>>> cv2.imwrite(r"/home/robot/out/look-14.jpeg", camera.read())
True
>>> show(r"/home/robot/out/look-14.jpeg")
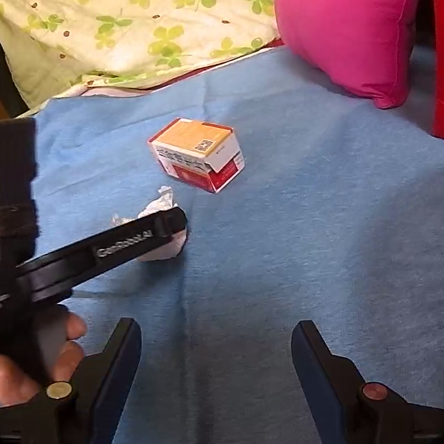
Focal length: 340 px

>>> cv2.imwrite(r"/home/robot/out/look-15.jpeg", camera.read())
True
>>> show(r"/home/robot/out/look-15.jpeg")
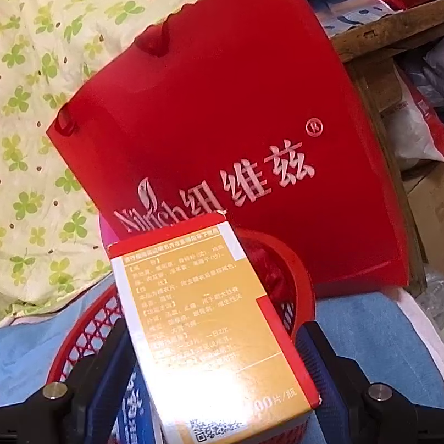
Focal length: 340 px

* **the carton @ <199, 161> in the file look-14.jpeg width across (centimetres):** 6.3
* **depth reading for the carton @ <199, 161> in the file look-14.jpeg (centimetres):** 29.7
